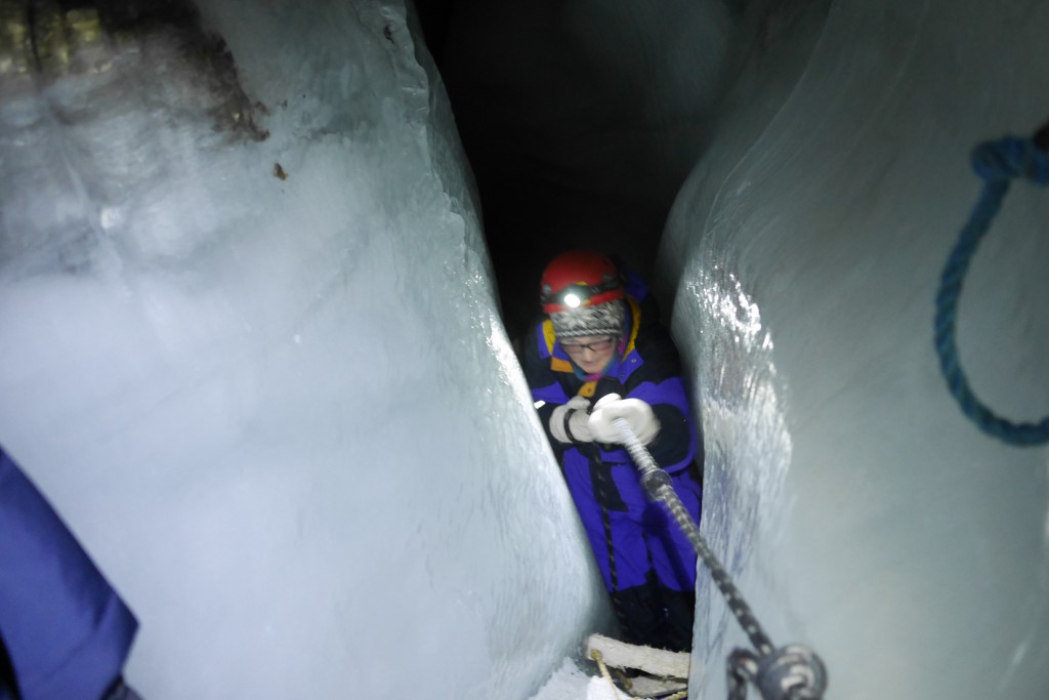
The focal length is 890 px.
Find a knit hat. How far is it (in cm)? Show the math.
Location: (590, 320)
Edges: (554, 325), (625, 316)
Apparent size = sqrt((625 - 554)**2 + (325 - 316)**2) = 72 px
True size ~ 19.3 cm
Distance from the camera = focal length * true size / apparent size = 890 * 19.3 / 72 = 238.6 cm
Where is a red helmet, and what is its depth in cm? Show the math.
Location: (579, 281)
Edges: (539, 290), (619, 274)
Apparent size = sqrt((619 - 539)**2 + (290 - 274)**2) = 82 px
True size ~ 21.9 cm
Distance from the camera = focal length * true size / apparent size = 890 * 21.9 / 82 = 237.7 cm
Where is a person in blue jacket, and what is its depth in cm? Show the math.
Location: (598, 471)
Edges: (576, 251), (667, 648)
Apparent size = sqrt((667 - 576)**2 + (648 - 251)**2) = 407 px
True size ~ 113.5 cm
Distance from the camera = focal length * true size / apparent size = 890 * 113.5 / 407 = 248.2 cm
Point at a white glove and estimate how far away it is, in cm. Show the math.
Location: (627, 413)
Edges: (590, 417), (658, 422)
Apparent size = sqrt((658 - 590)**2 + (422 - 417)**2) = 68 px
True size ~ 17.5 cm
Distance from the camera = focal length * true size / apparent size = 890 * 17.5 / 68 = 229.0 cm
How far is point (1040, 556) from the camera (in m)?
1.30
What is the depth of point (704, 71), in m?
2.68
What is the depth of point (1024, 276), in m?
1.31
